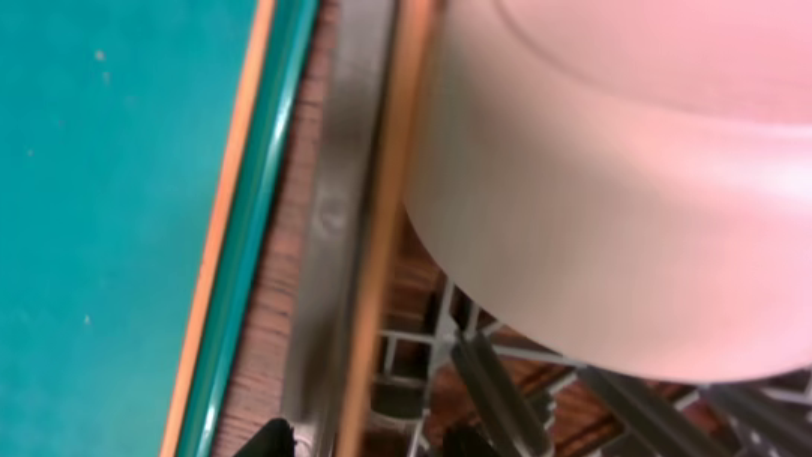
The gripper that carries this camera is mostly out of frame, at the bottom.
Prompt: Robot, how far up or down in your own frame do you need to shift to line up with the teal tray at column 65, row 96?
Response: 2 inches up

Prompt: Tell me whether the jaws would still fall short of the teal tray at column 65, row 96 once pushed 9 inches along their axis.
Response: no

Prompt: Should the TCP slide left or right to align with the teal tray at column 65, row 96?
Response: left

